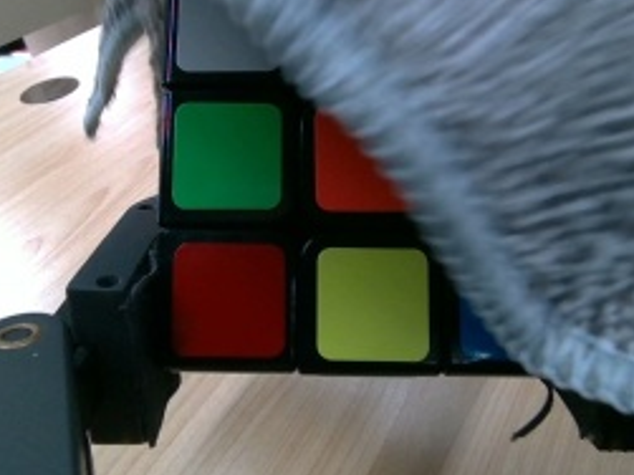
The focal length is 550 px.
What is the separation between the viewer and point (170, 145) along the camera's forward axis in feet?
0.29

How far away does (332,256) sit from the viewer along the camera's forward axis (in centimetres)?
8.9

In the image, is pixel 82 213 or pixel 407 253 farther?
pixel 82 213

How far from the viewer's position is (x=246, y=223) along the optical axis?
0.09 meters

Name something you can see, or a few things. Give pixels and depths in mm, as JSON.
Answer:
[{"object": "multicoloured puzzle cube", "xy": [296, 233], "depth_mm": 89}]

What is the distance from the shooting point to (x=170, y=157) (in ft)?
0.29

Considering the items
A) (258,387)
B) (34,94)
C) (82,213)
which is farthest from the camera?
(34,94)

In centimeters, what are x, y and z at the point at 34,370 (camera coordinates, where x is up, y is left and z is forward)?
(-1.7, 3.6, 6.8)

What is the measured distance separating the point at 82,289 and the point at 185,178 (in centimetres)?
2.4

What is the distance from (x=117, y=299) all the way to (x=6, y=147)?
0.36 m

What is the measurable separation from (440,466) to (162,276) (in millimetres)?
131

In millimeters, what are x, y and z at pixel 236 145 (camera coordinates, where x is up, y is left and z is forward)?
(15, 13, 88)

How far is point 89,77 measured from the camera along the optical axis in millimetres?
451

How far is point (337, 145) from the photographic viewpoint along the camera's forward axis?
88 millimetres

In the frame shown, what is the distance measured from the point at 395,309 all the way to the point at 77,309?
0.05 m

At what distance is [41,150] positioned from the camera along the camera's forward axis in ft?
1.19

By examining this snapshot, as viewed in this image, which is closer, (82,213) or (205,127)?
(205,127)

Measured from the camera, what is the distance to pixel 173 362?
0.09 m
